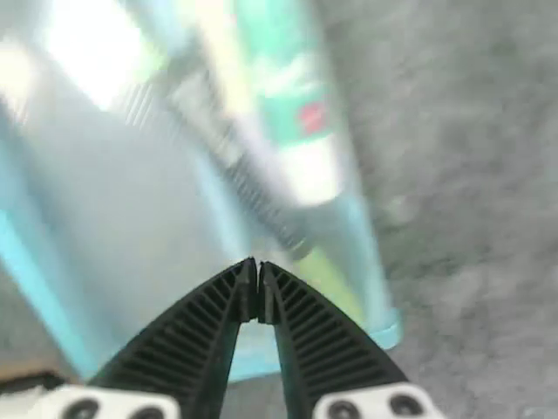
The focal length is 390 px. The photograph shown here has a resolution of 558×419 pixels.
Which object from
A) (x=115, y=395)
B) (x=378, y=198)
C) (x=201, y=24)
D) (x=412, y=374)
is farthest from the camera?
(x=412, y=374)

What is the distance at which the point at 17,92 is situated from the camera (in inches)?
5.21

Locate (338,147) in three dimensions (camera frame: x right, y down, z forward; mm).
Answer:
(19, -24, 149)

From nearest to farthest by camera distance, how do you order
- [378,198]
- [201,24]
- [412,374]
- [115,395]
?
1. [115,395]
2. [201,24]
3. [378,198]
4. [412,374]

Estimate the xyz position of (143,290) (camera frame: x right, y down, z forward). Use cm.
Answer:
(-5.9, 3.3, 16.1)

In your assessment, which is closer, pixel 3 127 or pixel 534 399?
pixel 3 127

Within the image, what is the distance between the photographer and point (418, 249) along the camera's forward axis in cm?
16.6

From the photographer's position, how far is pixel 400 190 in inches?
6.19

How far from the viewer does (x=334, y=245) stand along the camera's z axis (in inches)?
6.38

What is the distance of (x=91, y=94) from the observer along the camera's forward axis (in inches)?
5.30

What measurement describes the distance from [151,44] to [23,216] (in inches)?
3.13

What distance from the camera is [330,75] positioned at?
0.140 m

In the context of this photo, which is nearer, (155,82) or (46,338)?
(155,82)

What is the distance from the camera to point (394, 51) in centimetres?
14.0

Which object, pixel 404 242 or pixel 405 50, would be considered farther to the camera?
pixel 404 242

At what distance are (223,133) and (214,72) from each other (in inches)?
0.82

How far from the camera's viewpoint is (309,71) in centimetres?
13.9

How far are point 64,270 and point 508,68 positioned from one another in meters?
0.186

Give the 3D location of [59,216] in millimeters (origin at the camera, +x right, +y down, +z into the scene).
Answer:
(-85, 2, 148)

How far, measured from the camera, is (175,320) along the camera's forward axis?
0.323 feet

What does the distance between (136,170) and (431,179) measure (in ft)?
0.371

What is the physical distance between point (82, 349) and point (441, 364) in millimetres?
162

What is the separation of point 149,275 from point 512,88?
0.517ft
